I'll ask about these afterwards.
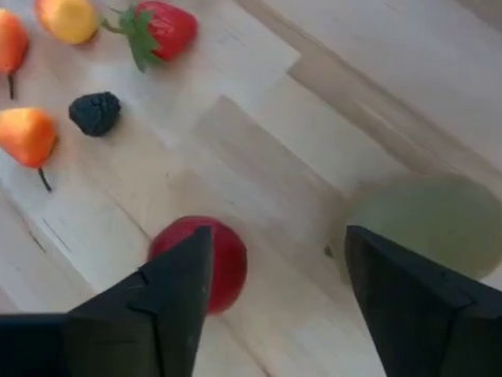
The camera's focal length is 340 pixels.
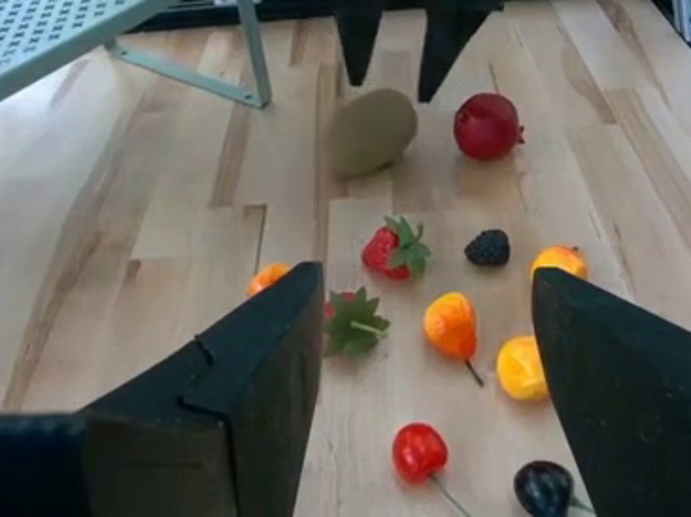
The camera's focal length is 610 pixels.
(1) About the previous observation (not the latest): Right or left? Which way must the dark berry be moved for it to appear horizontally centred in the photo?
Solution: right
